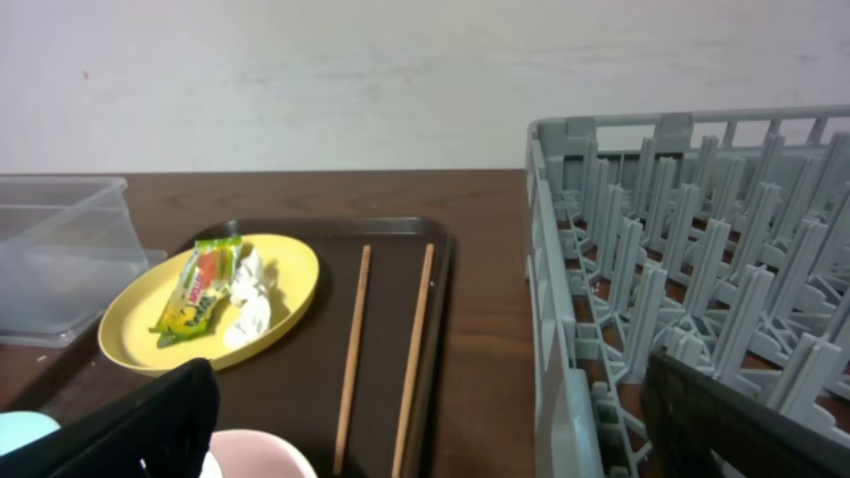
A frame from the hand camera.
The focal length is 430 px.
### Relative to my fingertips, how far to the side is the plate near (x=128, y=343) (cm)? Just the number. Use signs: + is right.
-24.5

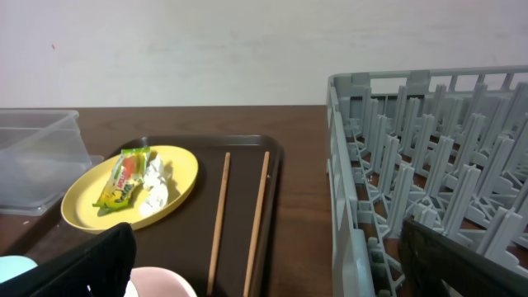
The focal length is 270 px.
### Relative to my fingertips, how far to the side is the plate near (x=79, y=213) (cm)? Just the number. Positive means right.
-24.5

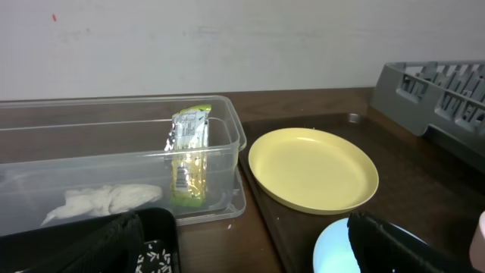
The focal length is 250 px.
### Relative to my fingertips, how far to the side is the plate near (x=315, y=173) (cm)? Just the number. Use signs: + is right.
+10.6

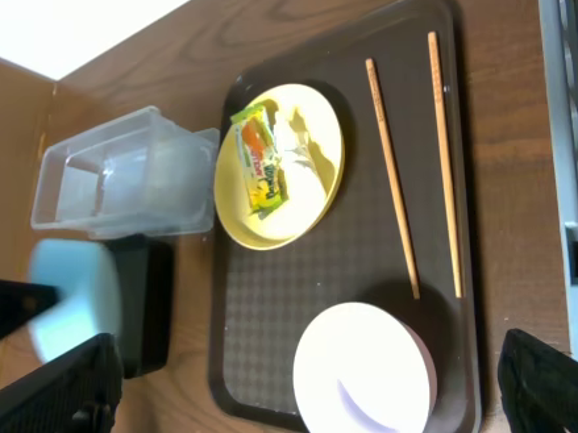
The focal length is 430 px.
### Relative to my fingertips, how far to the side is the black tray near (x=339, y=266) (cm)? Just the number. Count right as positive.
+3.4

